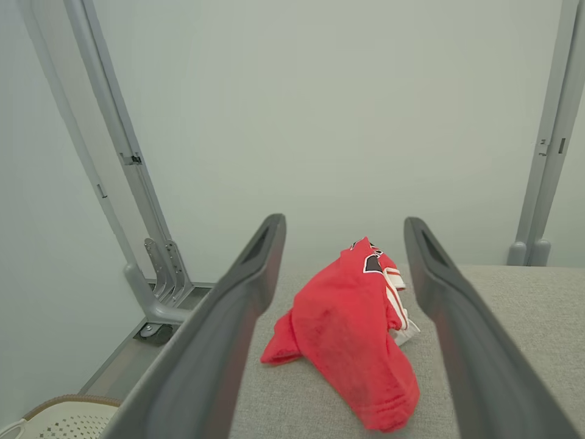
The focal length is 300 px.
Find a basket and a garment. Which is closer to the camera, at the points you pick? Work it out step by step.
Basket: pixel (62, 422), depth ≈ 49.2 cm
Garment: pixel (348, 341), depth ≈ 26.5 cm
Comparison: 26.5 < 49.2
Answer: garment
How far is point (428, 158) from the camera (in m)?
0.574
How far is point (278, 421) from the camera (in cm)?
26.9
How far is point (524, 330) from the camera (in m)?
0.329
